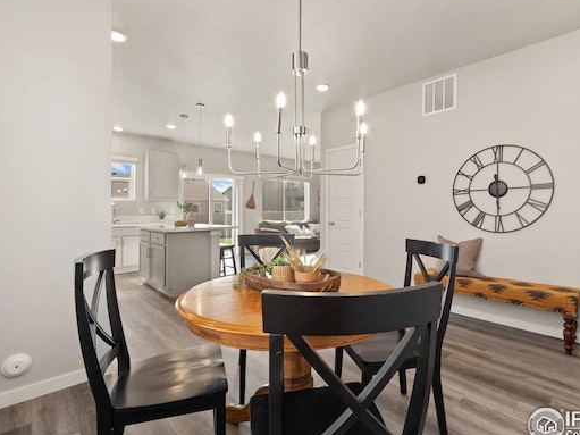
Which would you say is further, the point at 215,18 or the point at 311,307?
the point at 215,18

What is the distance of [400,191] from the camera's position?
3.95 m

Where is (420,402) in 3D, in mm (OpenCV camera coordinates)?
(352, 498, 828)

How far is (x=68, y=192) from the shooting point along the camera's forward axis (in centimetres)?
207

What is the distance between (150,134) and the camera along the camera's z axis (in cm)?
648

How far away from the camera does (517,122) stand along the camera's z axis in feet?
9.82

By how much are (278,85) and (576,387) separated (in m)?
3.88

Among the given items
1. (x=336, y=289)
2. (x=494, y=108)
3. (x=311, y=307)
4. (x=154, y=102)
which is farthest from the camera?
(x=154, y=102)

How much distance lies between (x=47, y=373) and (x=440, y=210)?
3711 millimetres

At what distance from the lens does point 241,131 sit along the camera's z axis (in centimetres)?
616

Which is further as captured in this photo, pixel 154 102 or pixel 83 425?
pixel 154 102

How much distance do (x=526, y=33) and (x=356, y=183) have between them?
237cm

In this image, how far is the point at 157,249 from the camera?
4.38m

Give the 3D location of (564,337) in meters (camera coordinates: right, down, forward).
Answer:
(2.21, 0.97, 2.43)

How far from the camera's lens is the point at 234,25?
267 centimetres

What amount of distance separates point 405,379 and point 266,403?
1218 mm

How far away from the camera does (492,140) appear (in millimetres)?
3156

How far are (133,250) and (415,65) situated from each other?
541 centimetres

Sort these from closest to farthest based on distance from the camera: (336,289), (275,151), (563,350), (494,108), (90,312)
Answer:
(90,312)
(336,289)
(563,350)
(494,108)
(275,151)

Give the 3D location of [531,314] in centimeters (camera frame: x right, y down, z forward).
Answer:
(229, 91, 288)

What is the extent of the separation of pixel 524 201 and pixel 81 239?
3708mm

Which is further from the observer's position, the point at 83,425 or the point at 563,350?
the point at 563,350

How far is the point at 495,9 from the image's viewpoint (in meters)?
2.39
